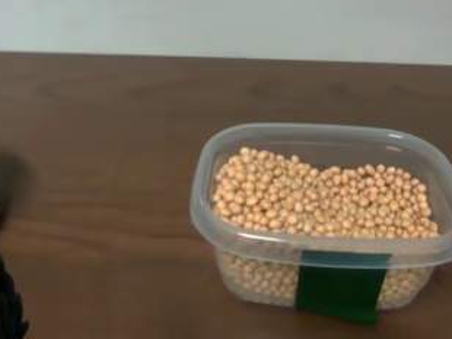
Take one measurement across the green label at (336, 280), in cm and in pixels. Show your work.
Physical size ~ 4.8 cm
Opposite edges: (299, 273), (380, 289)
Size in the image = sqrt((380 - 299)**2 + (289 - 273)**2) = 83 px
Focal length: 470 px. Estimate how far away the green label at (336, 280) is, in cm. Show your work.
Depth = focal length * physical size / size in the image = 470 * 4.8 / 83 = 27.2 cm
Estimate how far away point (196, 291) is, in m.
0.306
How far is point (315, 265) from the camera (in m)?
0.244
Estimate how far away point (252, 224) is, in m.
0.267
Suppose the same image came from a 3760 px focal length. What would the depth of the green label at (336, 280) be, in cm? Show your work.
Depth = focal length * physical size / size in the image = 3760 * 4.8 / 83 = 217.4 cm
